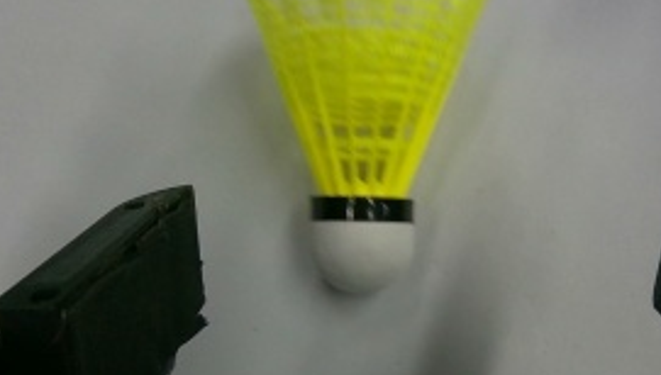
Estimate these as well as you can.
The surface at (342, 118) and the surface at (203, 79): which is further from the camera?
Answer: surface at (203, 79)
How far does the camera sit from the shuttlecock at (367, 86)? Give it in cm. Digits only.
Answer: 12.0
Given 30 cm, is the surface at (198, 176) nearer the camera than that? Reply YES or NO.
Answer: YES
the surface at (159, 244) vs the surface at (276, 325), which is further away
Answer: surface at (276, 325)
Checking: how far is the surface at (71, 222) from the shuttlecock at (367, 86)? Give it in cm. Digits only.
Answer: 9.1
Estimate the distance between the camera and the surface at (274, 157). Give it in cm. Digits only.
Answer: 15.7
